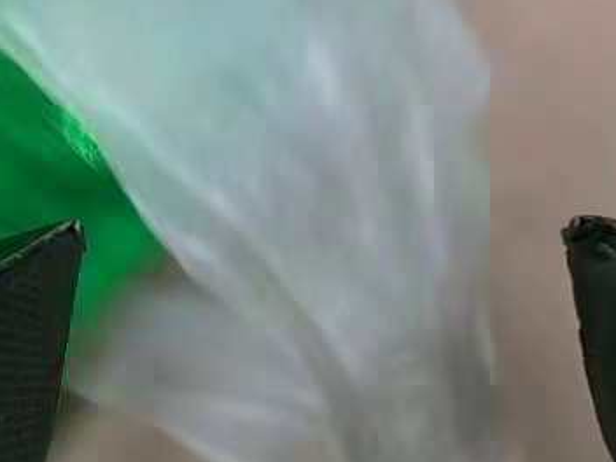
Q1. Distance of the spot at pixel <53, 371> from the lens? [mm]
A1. Approximately 88 millimetres.

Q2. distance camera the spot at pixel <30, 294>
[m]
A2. Approximately 0.081 metres.

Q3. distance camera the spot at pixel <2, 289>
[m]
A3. Approximately 0.072 metres.

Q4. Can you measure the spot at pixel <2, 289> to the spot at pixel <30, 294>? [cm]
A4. Approximately 0.9 centimetres.

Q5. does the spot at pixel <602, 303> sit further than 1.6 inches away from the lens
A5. Yes.

